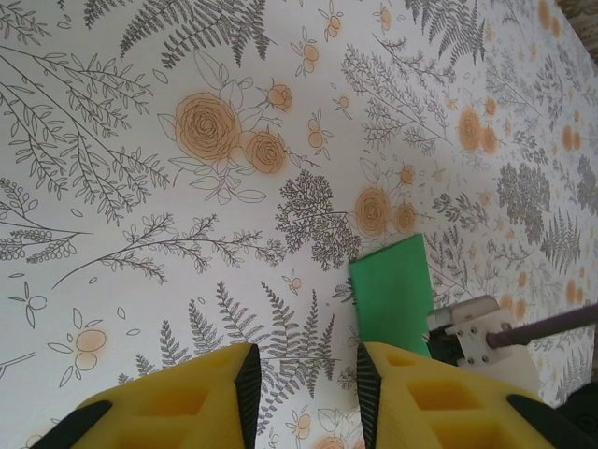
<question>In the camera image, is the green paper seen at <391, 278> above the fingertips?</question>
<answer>yes</answer>
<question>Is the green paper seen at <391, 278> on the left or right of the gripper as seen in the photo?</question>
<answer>right</answer>
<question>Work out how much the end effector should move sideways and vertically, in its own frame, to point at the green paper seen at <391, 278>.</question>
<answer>right: 7.2 centimetres, down: 10.2 centimetres</answer>
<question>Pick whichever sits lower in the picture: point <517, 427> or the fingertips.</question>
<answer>point <517, 427></answer>
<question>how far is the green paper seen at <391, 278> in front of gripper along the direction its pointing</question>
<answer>18.7 centimetres</answer>
